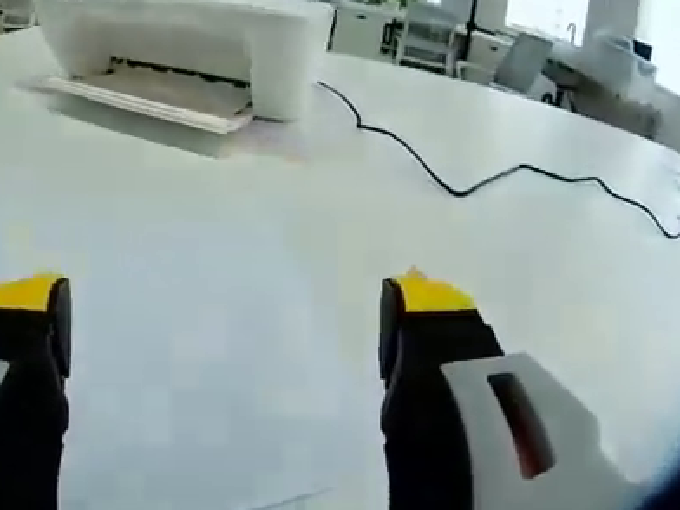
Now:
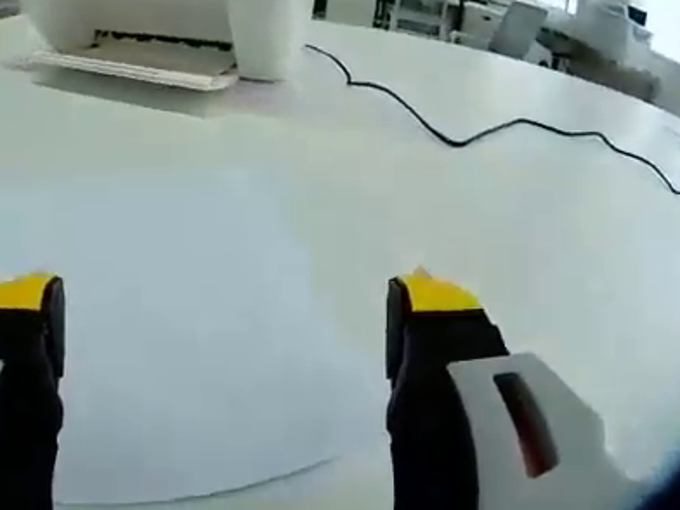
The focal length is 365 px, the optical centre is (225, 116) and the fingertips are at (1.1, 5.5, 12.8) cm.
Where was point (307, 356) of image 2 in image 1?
[313, 392]
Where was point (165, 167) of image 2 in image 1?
[182, 211]
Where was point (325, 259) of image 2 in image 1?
[331, 304]
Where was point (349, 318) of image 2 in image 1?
[351, 359]
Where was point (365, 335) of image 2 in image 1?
[364, 374]
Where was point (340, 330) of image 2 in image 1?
[343, 370]
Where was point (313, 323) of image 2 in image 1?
[318, 363]
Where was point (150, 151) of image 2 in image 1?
[166, 194]
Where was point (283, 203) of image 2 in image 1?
[294, 251]
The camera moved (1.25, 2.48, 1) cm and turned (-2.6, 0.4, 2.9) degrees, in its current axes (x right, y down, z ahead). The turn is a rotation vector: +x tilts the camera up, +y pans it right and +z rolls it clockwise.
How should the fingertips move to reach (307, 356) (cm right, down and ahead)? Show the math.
In image 1: (313, 392)
Lens distortion: too large to triangulate
Depth ≈ 13.4 cm
Right of the camera ≈ 3.7 cm
Down from the camera ≈ 10.7 cm
Offset = (right, down, depth) - fingertips = (3.7, 10.7, 13.4) - (1.1, 5.5, 12.8) = (2.6, 5.2, 0.6) cm
Between the fingers? no
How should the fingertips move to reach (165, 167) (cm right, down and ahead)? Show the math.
In image 1: (182, 211)
Lens distortion: too large to triangulate
Depth ≈ 27.3 cm
Right of the camera = (x - centre x) · depth / focal length = (165 - 225) · 27.3 / 365 = -4.5 cm
Down from the camera = (y - centre y) · depth / focal length = (167 - 116) · 27.3 / 365 = 3.8 cm
Offset = (right, down, depth) - fingertips = (-4.5, 3.8, 27.3) - (1.1, 5.5, 12.8) = (-5.6, -1.7, 14.5) cm
Between the fingers? no
